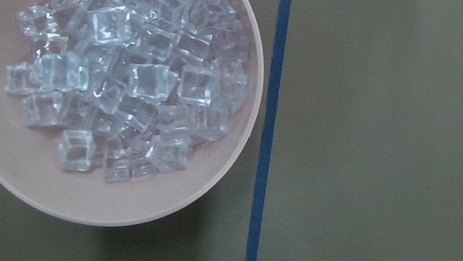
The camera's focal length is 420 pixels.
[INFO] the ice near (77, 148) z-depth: 31.0 centimetres
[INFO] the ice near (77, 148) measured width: 2.7 centimetres
